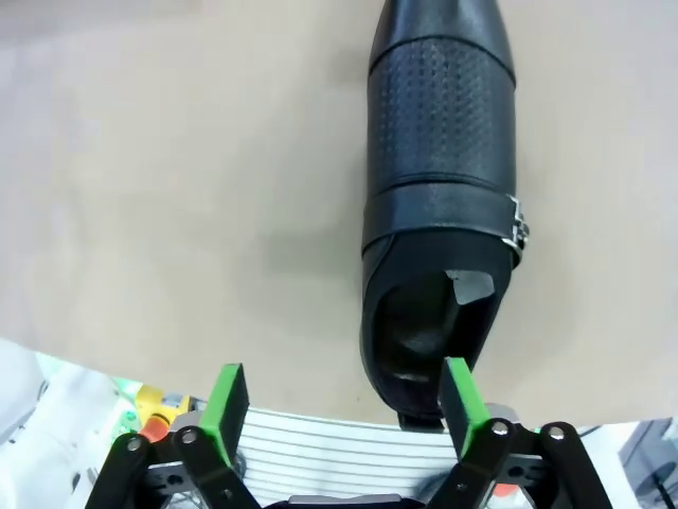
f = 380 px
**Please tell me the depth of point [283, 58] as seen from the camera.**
21.1 centimeters.

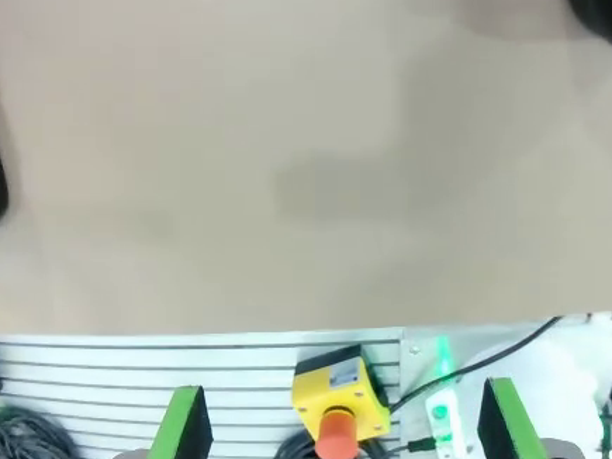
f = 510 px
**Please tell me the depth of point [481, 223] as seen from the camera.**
27.1 centimeters.

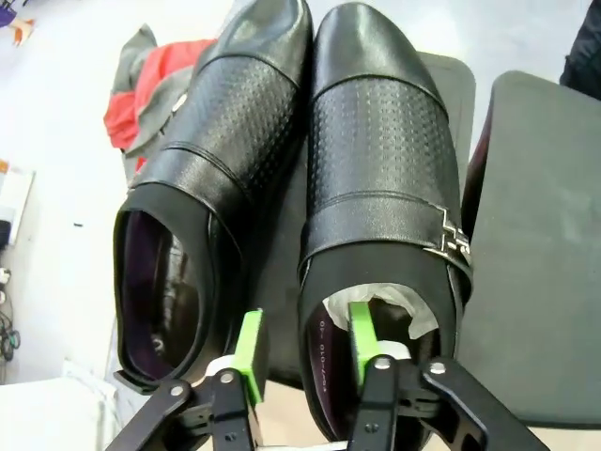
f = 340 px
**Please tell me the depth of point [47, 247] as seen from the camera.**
157.4 centimeters.

